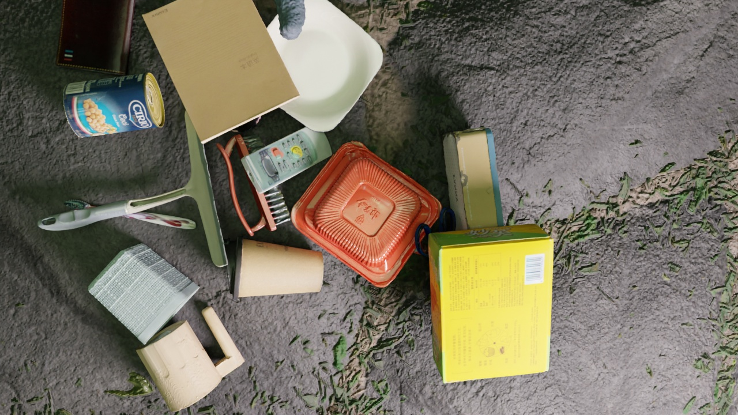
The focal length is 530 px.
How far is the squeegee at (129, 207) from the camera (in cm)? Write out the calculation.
Edge pixels: (37, 223), (219, 223)
True span parallel to the image plane ≈ 25.8 cm
Span in the image = 219 − 37 = 182 px
Depth = focal length × true span / span in the image = 530 × 25.8 / 182 = 75.1 cm
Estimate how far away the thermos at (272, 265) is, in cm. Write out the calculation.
Edge pixels: (233, 269), (323, 269)
True span parallel to the image plane ≈ 13.3 cm
Span in the image = 323 − 233 = 90 px
Depth = focal length × true span / span in the image = 530 × 13.3 / 90 = 78.3 cm
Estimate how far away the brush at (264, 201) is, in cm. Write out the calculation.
Edge pixels: (235, 134), (271, 231)
True span parallel to the image plane ≈ 14.9 cm
Span in the image = √((271 − 235)² + (231 − 134)²) = 103 px
Depth = focal length × true span / span in the image = 530 × 14.9 / 103 = 76.7 cm
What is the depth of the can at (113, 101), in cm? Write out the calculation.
Edge pixels: (65, 112), (162, 98)
True span parallel to the image plane ≈ 13.6 cm
Span in the image = √((162 − 65)² + (112 − 98)²) = 98 px
Depth = focal length × true span / span in the image = 530 × 13.6 / 98 = 73.6 cm
